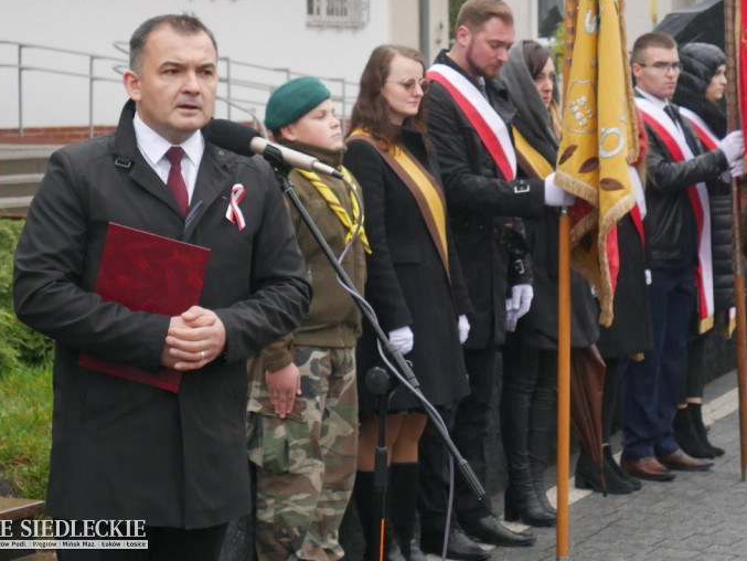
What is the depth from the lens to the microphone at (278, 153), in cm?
423.0
